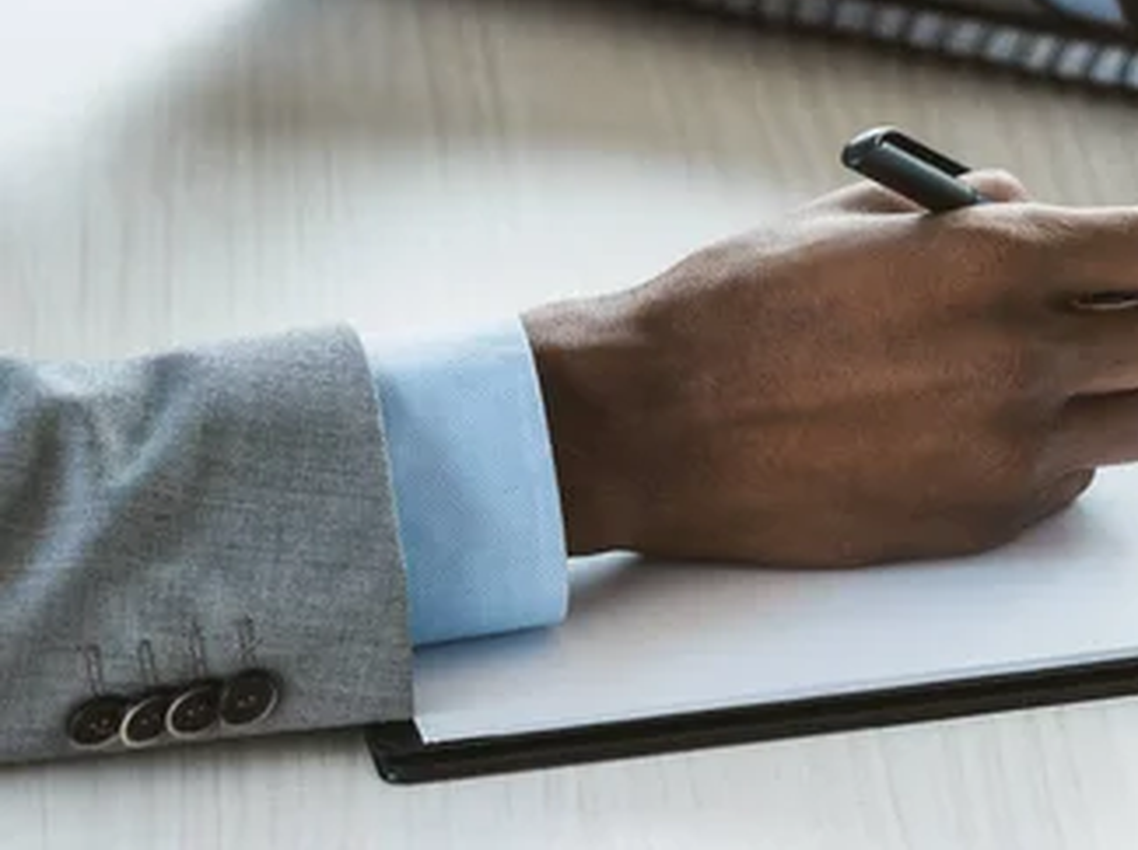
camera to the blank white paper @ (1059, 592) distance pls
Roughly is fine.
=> 1.2 metres
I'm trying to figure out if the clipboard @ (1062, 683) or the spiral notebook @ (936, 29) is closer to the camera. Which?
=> the clipboard
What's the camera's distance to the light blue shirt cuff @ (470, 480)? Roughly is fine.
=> 1.2 metres
